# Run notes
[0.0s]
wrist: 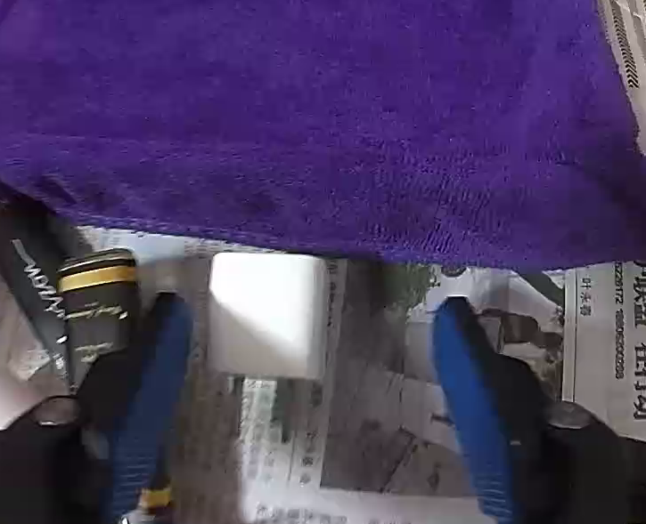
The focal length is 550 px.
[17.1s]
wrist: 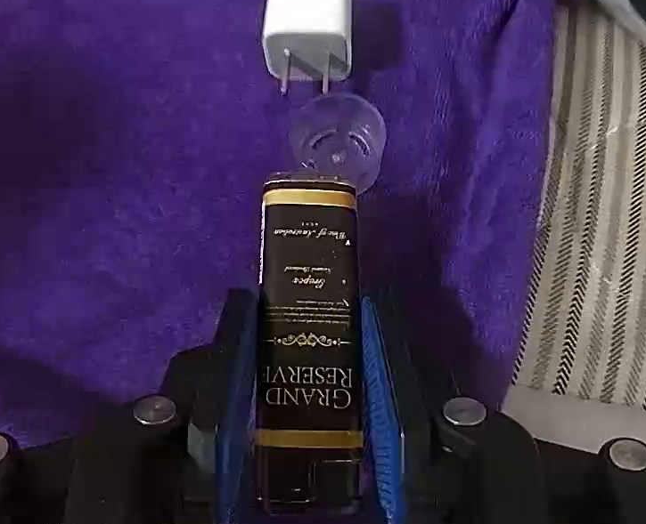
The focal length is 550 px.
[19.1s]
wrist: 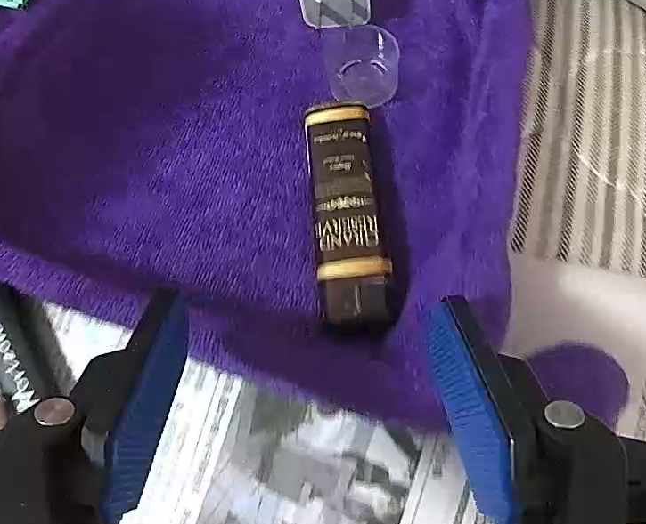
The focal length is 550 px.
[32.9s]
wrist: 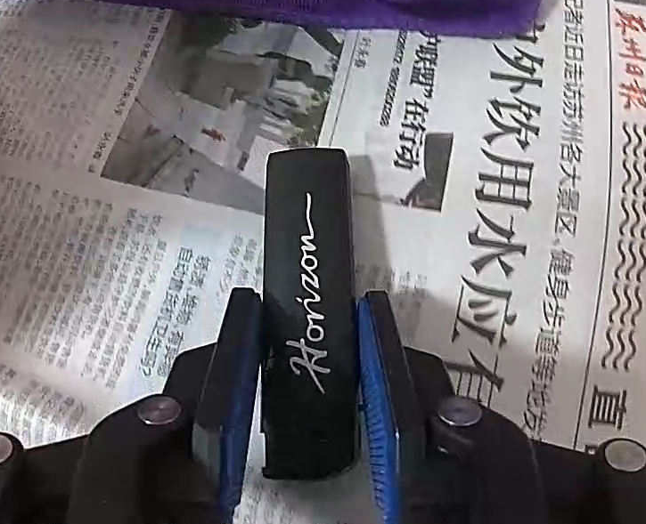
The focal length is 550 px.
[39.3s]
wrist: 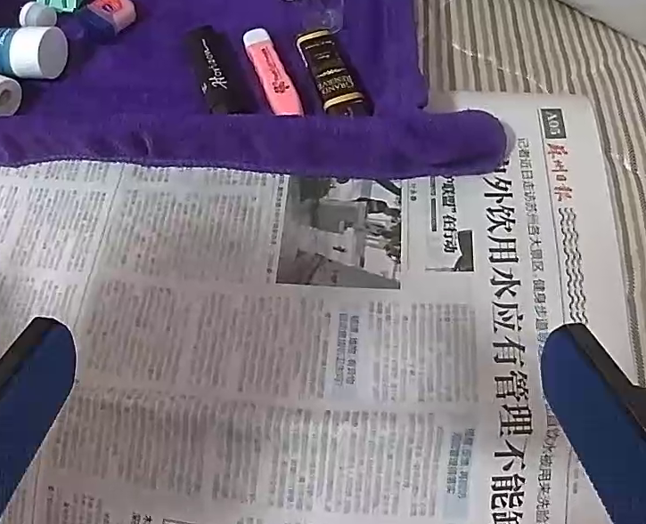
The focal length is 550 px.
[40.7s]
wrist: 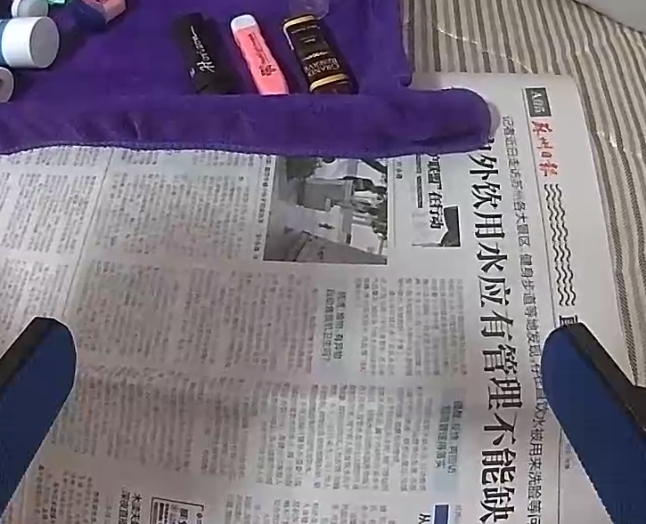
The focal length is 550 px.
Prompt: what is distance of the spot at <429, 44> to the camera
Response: It's roughly 32.3 cm from the lens.

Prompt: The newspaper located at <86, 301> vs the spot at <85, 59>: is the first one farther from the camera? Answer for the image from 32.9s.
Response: No

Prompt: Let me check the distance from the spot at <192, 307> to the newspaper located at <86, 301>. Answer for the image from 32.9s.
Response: Just about 3.1 cm.

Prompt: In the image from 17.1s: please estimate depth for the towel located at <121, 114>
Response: It's roughly 17.5 cm from the lens.

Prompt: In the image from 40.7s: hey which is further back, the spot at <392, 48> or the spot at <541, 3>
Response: Farther: the spot at <541, 3>

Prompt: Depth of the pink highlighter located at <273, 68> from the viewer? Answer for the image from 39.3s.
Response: The camera is 30.2 cm from the pink highlighter located at <273, 68>.

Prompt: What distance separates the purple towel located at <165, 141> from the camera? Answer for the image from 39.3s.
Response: Looks like 27.6 cm.

